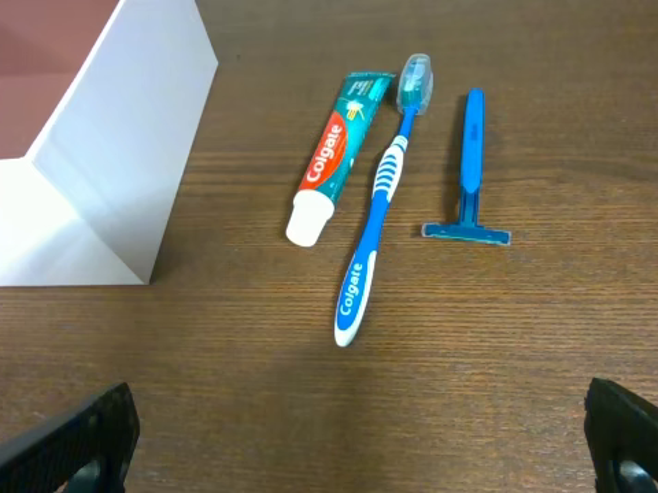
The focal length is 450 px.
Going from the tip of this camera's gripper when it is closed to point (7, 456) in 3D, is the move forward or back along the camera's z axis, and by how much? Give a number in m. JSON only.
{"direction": "back", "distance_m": 0.029}

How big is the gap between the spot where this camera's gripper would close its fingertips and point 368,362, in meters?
0.106

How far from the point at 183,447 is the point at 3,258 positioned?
0.127 metres

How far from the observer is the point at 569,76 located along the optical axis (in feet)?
0.930

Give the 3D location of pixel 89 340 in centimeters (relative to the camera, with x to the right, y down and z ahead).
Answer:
(-11.8, 4.6, 22.5)

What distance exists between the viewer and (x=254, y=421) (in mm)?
192

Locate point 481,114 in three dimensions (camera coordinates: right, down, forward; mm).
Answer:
(90, -78, 257)

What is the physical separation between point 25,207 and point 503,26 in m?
0.323

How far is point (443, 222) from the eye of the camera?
0.234 metres

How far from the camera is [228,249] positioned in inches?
9.57

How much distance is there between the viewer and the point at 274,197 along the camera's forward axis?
25.9 cm

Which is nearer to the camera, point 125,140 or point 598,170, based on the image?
point 125,140

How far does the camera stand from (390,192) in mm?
239

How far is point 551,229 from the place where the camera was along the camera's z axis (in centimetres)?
22.2

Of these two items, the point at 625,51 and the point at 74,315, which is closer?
the point at 74,315

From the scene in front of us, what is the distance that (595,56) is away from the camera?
0.953 feet

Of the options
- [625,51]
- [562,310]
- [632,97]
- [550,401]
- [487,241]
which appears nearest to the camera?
[550,401]

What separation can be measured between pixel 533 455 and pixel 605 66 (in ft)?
0.834

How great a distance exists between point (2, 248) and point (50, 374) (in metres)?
0.063

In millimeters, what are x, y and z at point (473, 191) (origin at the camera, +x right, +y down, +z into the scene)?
(74, -28, 224)

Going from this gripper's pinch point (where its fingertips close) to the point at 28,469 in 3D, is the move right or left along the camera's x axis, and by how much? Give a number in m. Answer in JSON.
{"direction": "left", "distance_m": 0.049}

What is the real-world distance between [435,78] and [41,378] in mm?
286

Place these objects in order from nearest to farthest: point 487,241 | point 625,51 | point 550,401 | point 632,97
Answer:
point 550,401
point 487,241
point 632,97
point 625,51

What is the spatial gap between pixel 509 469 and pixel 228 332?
135 mm

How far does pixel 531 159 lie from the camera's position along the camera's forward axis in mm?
249

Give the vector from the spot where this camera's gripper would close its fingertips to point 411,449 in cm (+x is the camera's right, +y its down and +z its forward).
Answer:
(2.9, 4.7, 8.1)

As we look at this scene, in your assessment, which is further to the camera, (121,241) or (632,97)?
(632,97)
